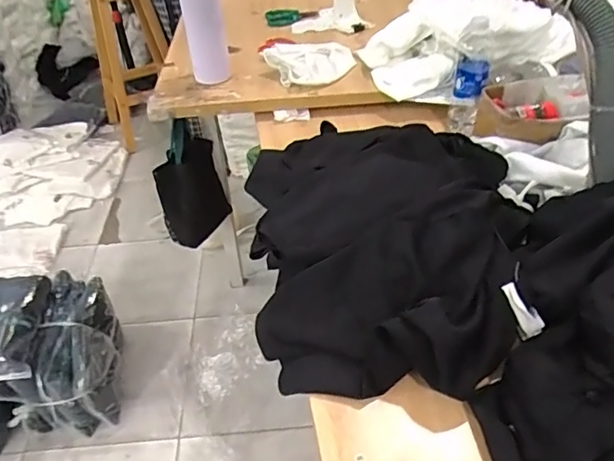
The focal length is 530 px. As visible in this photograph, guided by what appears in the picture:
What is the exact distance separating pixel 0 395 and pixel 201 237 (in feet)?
1.955

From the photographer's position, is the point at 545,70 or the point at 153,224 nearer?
the point at 545,70

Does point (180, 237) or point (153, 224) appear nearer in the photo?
point (180, 237)

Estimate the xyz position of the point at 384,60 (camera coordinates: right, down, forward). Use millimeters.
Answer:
(168, -366, 1143)

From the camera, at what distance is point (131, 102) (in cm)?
240.2

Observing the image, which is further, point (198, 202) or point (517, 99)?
point (198, 202)

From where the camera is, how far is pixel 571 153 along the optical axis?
892 mm

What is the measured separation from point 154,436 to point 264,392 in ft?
0.994

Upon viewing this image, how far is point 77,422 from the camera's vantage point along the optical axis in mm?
1347

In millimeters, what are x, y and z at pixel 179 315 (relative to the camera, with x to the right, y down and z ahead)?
(-403, 269, 1667)

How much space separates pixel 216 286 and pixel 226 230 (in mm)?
221

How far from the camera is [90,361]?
126.5 cm

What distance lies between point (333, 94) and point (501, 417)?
0.754 metres

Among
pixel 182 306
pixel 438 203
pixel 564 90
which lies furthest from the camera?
pixel 182 306

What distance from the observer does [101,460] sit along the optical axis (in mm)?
1312

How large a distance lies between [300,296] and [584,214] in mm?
383

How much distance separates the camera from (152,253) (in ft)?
6.157

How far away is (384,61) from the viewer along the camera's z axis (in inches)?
45.00

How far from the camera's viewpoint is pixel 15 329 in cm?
129.1

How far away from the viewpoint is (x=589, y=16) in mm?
680

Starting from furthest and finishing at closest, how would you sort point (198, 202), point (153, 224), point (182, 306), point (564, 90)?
point (153, 224) > point (182, 306) > point (198, 202) > point (564, 90)

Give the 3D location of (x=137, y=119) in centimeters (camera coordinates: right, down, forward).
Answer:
(-77.4, -50.6, 241.8)

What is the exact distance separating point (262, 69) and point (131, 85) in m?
1.458
